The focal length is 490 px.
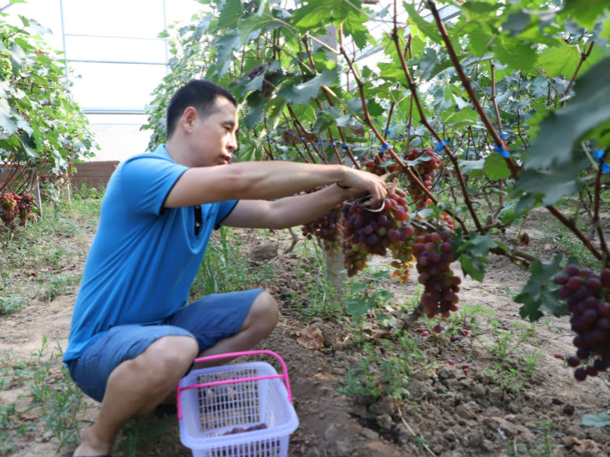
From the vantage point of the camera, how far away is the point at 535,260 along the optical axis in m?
1.56

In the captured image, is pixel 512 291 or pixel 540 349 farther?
pixel 512 291

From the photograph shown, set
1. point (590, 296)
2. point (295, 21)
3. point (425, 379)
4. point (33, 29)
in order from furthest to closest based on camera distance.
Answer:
point (33, 29), point (425, 379), point (295, 21), point (590, 296)

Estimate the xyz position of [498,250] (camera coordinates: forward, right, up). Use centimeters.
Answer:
(170, 67, -8)

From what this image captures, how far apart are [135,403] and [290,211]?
100 cm

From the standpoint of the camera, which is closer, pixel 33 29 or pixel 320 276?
pixel 320 276

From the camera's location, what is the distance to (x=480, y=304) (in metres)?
3.14

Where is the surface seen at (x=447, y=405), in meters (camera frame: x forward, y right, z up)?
(2.02, 0.59, -0.73)

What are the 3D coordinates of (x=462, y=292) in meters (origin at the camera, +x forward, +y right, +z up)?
(3.40, 1.09, -0.45)

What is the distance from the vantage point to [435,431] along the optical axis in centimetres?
187

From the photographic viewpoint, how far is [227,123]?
210cm

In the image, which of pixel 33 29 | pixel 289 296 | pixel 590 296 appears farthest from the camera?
pixel 33 29

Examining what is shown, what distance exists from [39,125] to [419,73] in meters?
4.23

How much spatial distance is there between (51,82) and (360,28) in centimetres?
570

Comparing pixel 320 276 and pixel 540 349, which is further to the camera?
pixel 320 276

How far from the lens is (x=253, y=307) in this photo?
86.9 inches

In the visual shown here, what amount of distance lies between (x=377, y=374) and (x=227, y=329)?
2.27ft

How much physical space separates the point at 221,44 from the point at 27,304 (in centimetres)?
283

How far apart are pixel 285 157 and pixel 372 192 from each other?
1.29m

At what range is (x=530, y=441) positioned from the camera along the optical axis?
1790 millimetres

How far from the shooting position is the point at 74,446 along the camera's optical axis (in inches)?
77.3

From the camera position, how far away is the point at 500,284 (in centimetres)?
366

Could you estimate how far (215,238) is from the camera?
176 inches
